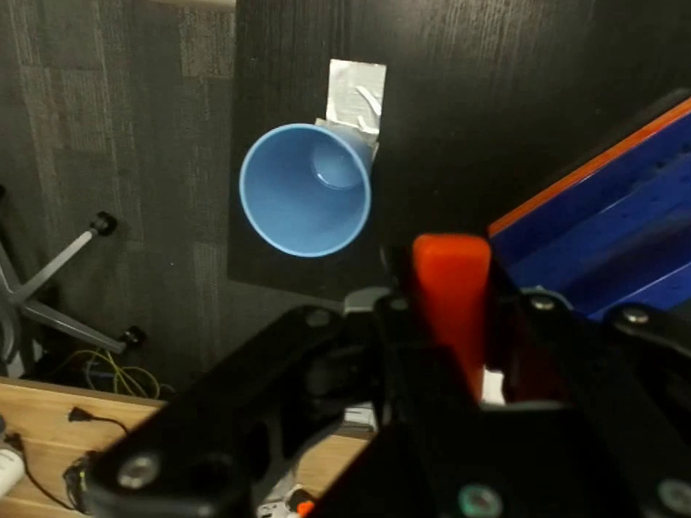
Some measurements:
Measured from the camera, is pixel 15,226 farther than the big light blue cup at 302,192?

Yes

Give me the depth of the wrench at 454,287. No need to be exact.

Somewhere near 14 cm.

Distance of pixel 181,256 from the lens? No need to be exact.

I'd say 168 cm.

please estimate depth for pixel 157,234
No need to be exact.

It's about 168 cm away.

